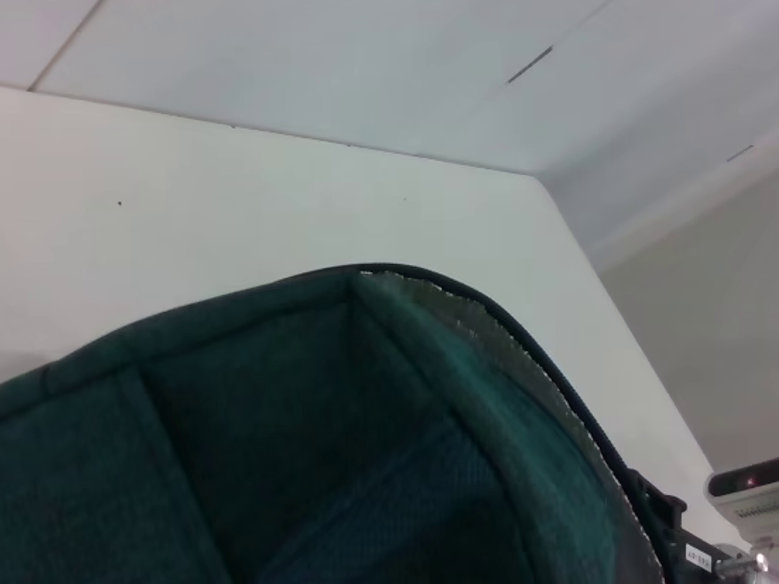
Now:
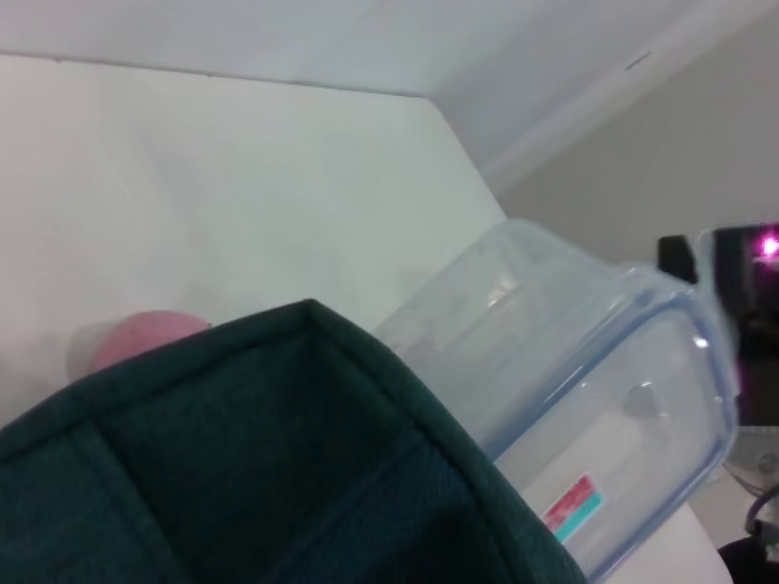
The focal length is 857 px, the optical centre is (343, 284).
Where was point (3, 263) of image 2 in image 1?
[192, 280]
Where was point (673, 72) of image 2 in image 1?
[778, 167]
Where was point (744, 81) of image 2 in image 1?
out of view
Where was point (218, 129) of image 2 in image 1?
[355, 190]
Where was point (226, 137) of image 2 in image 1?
[361, 197]
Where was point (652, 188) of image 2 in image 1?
[755, 278]
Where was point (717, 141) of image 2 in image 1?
out of view
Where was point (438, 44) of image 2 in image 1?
[550, 127]
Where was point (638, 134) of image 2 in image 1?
[741, 225]
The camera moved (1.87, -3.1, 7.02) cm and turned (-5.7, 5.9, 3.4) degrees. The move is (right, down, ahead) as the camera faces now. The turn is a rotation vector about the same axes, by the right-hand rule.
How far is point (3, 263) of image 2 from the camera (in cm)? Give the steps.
In image 1: (192, 280)
Lens distortion: small
Corrected for the turn = (192, 280) rotated by (5.7, -5.9, -3.4) degrees = (95, 205)
Shift in x = 95 - 3 = 92 px
Pixels from centre = 95 - 343 = -248 px
Depth = (focal length * move right - pixels from centre * move ahead) / shift = (857 * 1.87 - (-248) * 7.02) / 92 = (1602.59 - (-1740.96)) / 92 = 3343.55 / 92 = 36.3 cm
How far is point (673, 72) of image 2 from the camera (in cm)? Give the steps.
In image 1: (778, 167)
Lens distortion: small
Corrected for the turn = (778, 167) rotated by (5.7, -5.9, -3.4) degrees = (670, 63)
Shift in y = 63 - 72 = -9 px, too small to triangulate
Estimated depth ~ 119.7 cm
